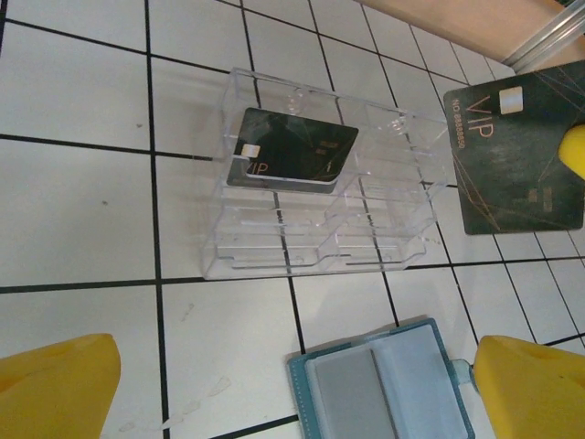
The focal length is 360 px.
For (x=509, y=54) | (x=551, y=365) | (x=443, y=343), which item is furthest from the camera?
(x=509, y=54)

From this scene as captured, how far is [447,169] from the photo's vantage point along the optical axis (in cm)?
45.6

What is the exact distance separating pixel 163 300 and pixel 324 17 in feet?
1.34

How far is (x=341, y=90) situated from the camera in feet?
1.37

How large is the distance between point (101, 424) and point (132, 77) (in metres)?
0.28

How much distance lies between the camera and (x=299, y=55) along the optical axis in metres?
0.41

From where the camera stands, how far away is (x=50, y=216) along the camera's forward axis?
22.3cm

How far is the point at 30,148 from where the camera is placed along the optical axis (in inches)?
9.18

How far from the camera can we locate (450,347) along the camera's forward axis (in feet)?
1.11

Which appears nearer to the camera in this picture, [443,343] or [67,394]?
[67,394]

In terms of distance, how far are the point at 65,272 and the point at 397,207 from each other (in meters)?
0.30

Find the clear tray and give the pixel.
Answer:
(274, 247)

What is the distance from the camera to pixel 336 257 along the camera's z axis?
317 mm

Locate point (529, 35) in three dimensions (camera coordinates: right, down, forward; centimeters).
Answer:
(46.7, -36.4, 70.0)

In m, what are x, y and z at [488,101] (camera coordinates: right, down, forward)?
(0.088, -0.053, 0.159)

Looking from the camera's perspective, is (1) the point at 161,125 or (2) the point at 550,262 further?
(2) the point at 550,262

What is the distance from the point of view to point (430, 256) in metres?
0.38

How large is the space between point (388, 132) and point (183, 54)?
240mm
